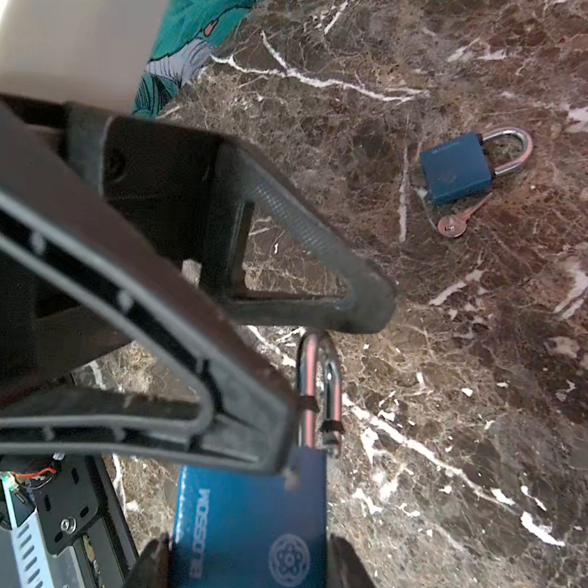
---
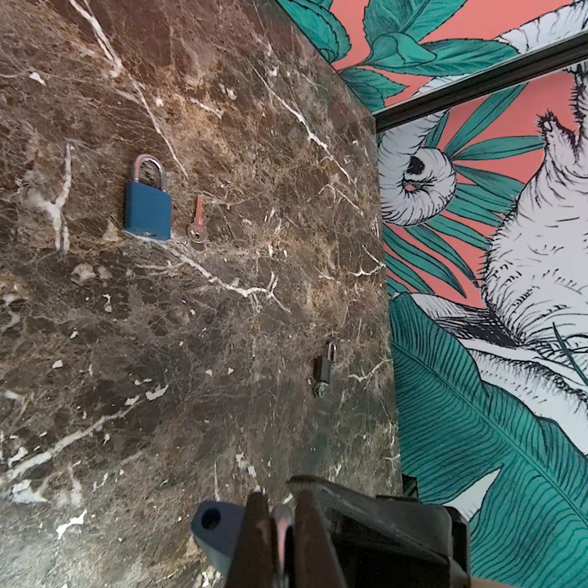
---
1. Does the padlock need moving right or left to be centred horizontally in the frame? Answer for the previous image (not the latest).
left
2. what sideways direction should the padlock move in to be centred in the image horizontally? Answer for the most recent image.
right
